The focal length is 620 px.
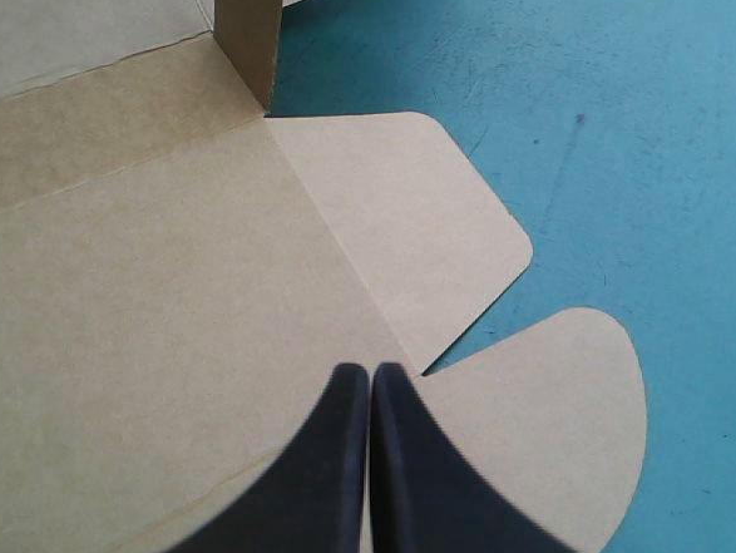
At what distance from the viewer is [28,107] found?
0.35m

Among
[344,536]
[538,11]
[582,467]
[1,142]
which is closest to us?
[344,536]

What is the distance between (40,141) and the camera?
34.3 cm

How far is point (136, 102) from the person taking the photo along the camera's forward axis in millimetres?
363

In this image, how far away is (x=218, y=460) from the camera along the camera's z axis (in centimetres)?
26.5

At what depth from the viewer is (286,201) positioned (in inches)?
13.34

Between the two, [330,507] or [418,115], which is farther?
[418,115]

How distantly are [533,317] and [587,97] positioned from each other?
178 millimetres

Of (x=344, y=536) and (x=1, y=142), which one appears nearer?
(x=344, y=536)

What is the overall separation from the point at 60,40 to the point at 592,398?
35.3 cm

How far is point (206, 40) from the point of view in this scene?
1.288ft

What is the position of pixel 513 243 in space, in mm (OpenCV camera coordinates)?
(80, -18, 340)

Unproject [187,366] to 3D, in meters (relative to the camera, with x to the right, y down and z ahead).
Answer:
(-0.082, 0.041, 0.283)

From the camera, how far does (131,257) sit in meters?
0.31

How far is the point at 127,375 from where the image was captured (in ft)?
0.91

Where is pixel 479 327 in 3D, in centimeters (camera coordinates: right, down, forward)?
(5.6, 2.6, 31.1)

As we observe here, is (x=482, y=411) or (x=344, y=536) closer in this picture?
(x=344, y=536)

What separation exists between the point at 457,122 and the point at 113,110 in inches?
8.19

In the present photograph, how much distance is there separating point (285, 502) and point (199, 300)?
0.785 feet

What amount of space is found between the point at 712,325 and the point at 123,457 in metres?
0.28

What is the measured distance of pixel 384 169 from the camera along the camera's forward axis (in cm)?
36.0

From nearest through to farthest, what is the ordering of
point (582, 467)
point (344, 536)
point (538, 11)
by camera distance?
point (344, 536)
point (582, 467)
point (538, 11)

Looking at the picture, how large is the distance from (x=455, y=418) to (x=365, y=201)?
0.422ft
